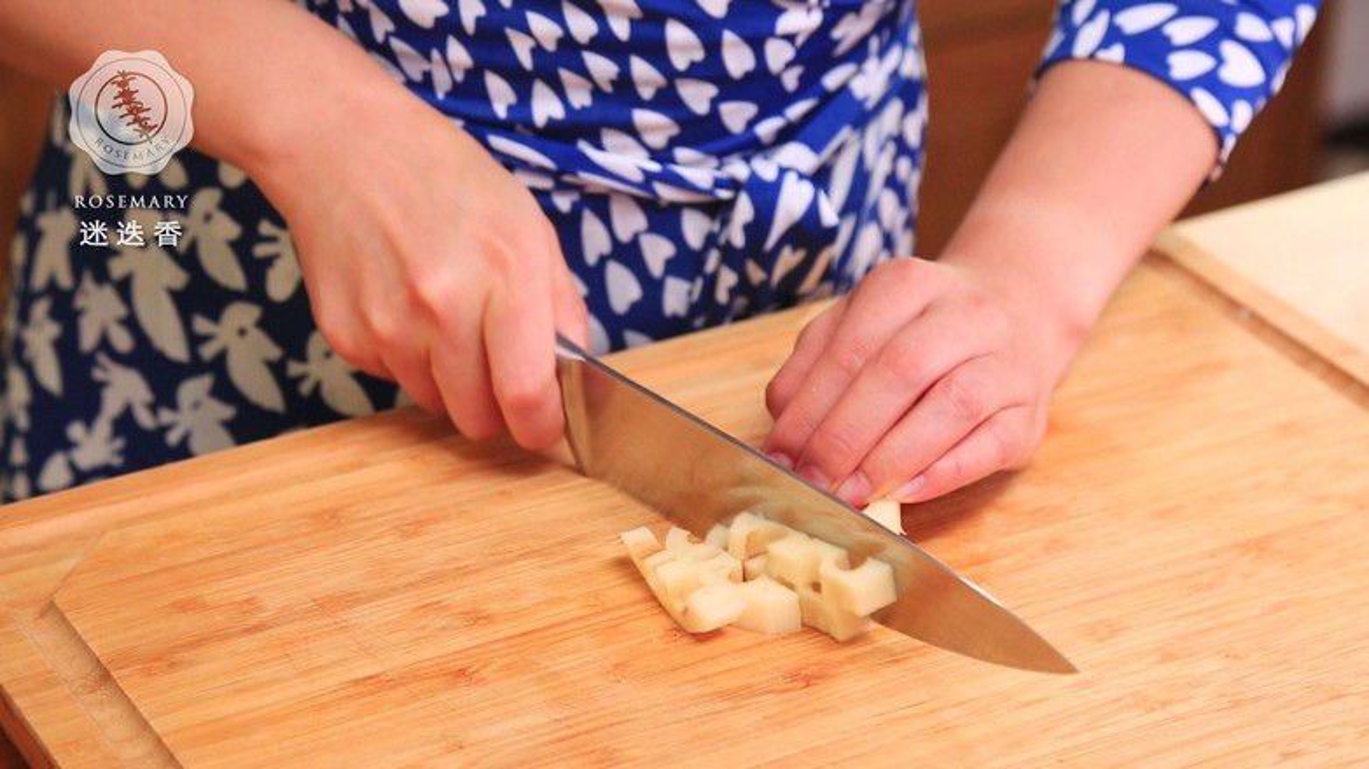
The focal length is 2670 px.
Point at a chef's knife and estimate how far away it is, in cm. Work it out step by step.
Location: (780, 495)
Edges: (560, 380), (1074, 670)
Span in pixels = √((1074 - 560)² + (670 - 380)²) = 590 px
Physical span ≈ 19.0 cm
Depth = focal length × physical span / span in pixels = 2670 × 19.0 / 590 = 86.0 cm
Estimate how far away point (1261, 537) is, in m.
0.861
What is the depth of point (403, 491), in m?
0.894
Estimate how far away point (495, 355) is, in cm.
87.4
